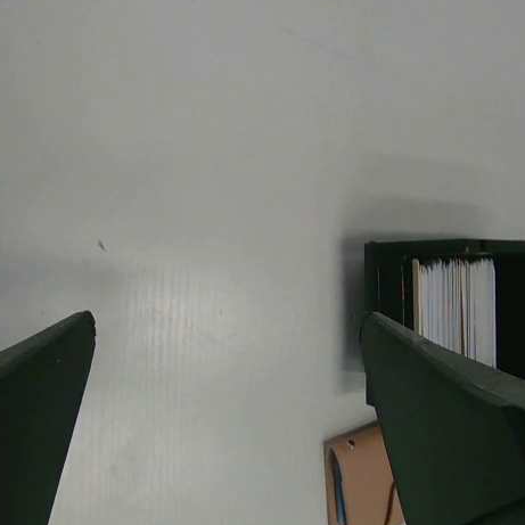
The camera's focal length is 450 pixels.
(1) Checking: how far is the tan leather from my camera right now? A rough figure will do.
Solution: Roughly 335 millimeters
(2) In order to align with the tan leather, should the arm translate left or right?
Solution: Right
